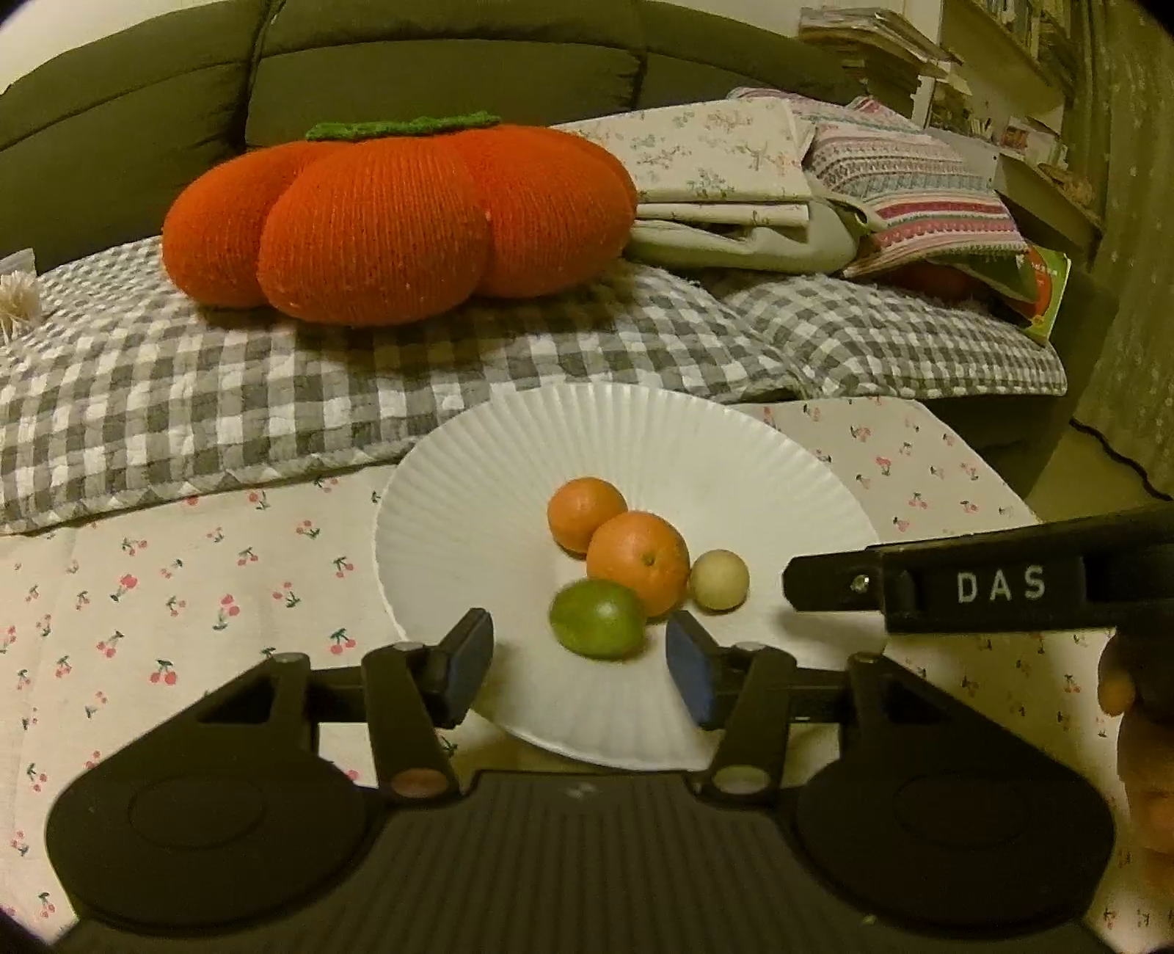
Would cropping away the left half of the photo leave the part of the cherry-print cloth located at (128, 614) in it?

No

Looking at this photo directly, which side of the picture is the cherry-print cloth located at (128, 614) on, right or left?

Left

